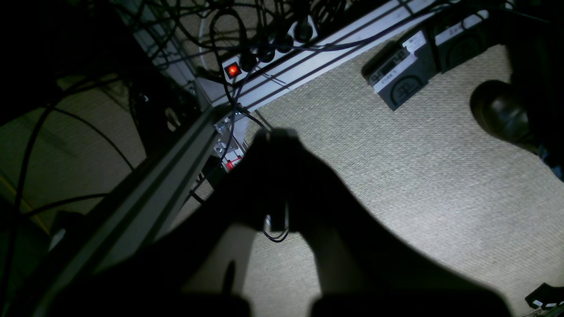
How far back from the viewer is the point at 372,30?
395mm

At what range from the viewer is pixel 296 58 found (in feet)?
1.359

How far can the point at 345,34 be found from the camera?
15.64 inches

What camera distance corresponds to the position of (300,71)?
425mm

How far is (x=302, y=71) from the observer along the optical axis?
42.4 cm
